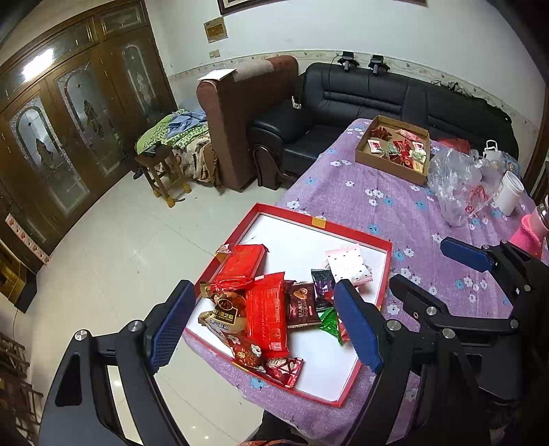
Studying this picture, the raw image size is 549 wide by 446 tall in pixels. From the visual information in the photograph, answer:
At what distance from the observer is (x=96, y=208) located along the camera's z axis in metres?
2.019

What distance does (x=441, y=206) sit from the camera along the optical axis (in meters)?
0.338

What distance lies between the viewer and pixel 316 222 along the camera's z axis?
0.359 m

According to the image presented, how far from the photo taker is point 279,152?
1352 mm

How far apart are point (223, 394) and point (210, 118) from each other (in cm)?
160.3

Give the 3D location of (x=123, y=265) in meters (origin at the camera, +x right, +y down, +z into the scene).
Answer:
(-1.114, 0.318, 1.383)

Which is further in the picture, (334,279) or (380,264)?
(380,264)

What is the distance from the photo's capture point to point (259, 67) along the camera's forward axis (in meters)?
1.185

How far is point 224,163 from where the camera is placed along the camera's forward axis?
1490 mm

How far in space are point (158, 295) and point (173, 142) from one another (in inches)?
49.63

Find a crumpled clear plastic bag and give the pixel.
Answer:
[456, 182]

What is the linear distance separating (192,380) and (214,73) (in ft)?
5.737

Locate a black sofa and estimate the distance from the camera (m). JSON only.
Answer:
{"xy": [360, 93], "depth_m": 1.192}

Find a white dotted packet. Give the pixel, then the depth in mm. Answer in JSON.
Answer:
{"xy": [348, 264], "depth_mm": 273}

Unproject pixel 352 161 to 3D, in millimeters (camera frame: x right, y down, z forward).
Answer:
(230, -166, 505)

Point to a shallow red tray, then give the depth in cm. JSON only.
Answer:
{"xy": [357, 233], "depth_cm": 32.7}

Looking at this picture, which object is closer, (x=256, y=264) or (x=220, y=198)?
(x=256, y=264)

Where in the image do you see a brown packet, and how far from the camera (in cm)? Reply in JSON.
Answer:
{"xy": [302, 304], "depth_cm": 27.0}

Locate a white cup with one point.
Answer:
(510,192)

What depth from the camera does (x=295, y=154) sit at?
4.131ft

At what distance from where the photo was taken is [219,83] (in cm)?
100.0

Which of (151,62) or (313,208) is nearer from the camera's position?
(313,208)

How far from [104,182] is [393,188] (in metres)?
3.047
